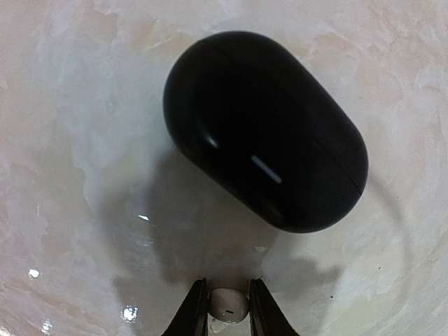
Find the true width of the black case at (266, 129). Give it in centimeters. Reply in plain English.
The black case at (266, 129) is roughly 4 cm across.
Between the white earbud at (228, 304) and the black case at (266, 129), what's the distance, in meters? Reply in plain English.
The distance separating the white earbud at (228, 304) and the black case at (266, 129) is roughly 0.07 m.
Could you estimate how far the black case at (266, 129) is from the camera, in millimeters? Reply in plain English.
The black case at (266, 129) sits 53 mm from the camera.
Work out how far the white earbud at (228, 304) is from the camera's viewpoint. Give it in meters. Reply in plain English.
From the lens, the white earbud at (228, 304) is about 0.09 m away.
